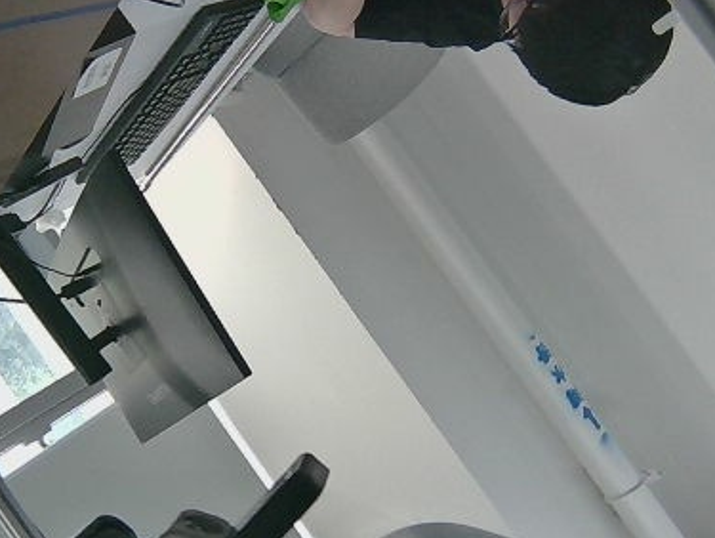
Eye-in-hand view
<question>Not the pixel distance, the real one: how far is point (355, 96) from point (605, 206), in feet? Digits only.</question>
<answer>3.0</answer>
<question>How much further from the lens than point (203, 365) is point (582, 56), in feet? Digits only.</question>
<answer>0.5</answer>
<question>Tell me which of point (355, 96) and point (388, 460) is more distant from the lens.</question>
<answer>point (388, 460)</answer>
<question>Which one is less deep in the scene, point (180, 378) or point (605, 206)?</question>
<answer>point (180, 378)</answer>
<question>Please tell me the depth of point (344, 416) as seen from the camera. In feet, please. Digits only.</question>
<answer>8.7</answer>
